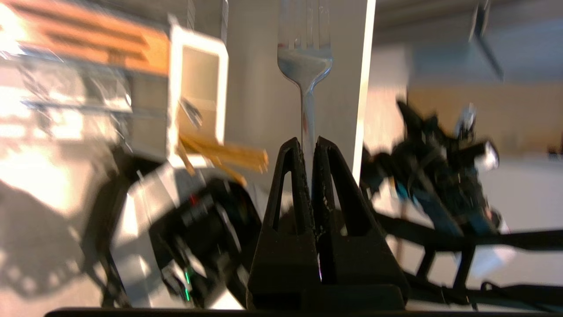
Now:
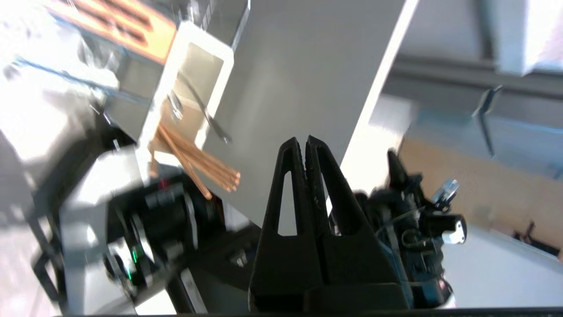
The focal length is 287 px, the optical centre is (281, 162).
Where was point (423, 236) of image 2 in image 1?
[456, 171]
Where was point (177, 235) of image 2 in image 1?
[221, 245]
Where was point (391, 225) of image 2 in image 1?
[421, 171]
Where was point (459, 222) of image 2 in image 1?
[487, 144]
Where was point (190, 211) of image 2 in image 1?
[225, 219]
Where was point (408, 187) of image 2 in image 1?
[426, 130]
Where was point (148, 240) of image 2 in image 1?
[196, 257]
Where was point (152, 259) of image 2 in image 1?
[204, 275]
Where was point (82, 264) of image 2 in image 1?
[144, 293]
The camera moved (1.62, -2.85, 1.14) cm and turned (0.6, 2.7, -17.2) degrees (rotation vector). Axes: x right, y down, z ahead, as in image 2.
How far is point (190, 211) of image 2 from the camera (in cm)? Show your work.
Same point in image 1: (225, 219)
Lens distortion: small
Without the rotation = (225, 219) rotated by (-0.6, -2.7, 17.2) degrees = (196, 201)
Parallax in y = 201 - 211 = -10 px
Pixels from centre = 201 - 162 = 39 px
Depth = (focal length × move down - pixels from centre × move ahead) / parallax = (287 × (-2.85) - 39 × 1.14) / (-10) = (-817.95 - 44.46) / (-10) = -862.41 / (-10) = 86.2 cm
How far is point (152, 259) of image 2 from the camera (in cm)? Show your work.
Same point in image 1: (204, 275)
Lens distortion: small
Without the rotation = (204, 275) rotated by (-0.6, -2.7, 17.2) degrees = (158, 250)
Parallax in y = 250 - 259 = -9 px, too small to triangulate
Depth ≈ 81.3 cm
